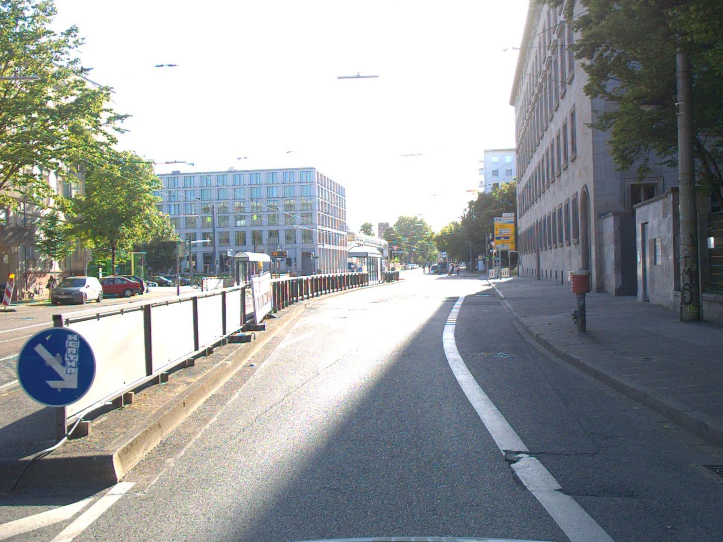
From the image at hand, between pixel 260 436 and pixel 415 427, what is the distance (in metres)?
1.49

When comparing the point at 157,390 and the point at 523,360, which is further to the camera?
the point at 523,360

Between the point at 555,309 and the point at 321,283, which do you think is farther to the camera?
the point at 321,283

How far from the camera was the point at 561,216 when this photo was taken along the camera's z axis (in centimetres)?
4263

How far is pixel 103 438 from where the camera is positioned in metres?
5.65

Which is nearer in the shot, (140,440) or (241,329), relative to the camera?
(140,440)

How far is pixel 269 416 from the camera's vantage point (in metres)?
7.62

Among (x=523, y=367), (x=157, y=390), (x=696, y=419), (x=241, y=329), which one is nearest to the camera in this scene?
(x=696, y=419)

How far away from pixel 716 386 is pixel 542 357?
166 inches

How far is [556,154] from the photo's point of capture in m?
44.1

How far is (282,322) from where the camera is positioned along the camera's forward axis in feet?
60.3

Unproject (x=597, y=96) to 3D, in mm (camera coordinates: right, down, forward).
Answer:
(5827, -4109, 17755)

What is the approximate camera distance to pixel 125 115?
35.1 m

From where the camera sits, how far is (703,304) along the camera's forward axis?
1566 centimetres

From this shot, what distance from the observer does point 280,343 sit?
48.4 feet

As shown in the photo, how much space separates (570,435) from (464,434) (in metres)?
1.01

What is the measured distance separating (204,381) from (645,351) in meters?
6.84

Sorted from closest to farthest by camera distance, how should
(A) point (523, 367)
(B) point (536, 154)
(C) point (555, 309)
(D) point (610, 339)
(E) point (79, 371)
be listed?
(E) point (79, 371), (A) point (523, 367), (D) point (610, 339), (C) point (555, 309), (B) point (536, 154)

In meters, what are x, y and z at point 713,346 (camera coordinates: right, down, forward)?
(5.48, 1.12, 11.15)

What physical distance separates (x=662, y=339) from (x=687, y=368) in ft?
10.4

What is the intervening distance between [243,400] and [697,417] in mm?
4903

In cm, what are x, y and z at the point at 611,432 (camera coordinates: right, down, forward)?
(241, 148, 694)

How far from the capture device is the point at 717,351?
1054cm
